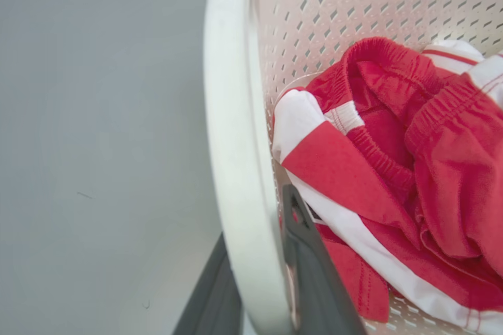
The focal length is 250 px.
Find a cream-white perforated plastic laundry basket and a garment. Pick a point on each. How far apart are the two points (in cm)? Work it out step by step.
Cream-white perforated plastic laundry basket: at (276, 40), depth ≈ 14.5 cm
Garment: at (398, 149), depth ≈ 15.7 cm
Gap across the image ≈ 9.8 cm
Depth gap = 15.7 - 14.5 = 1.2 cm
Distance = √(gap across the image² + depth gap²) = √(9.8² + 1.2²) = 9.9 cm
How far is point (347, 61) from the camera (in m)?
0.157
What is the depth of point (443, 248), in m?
0.136
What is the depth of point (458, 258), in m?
0.139
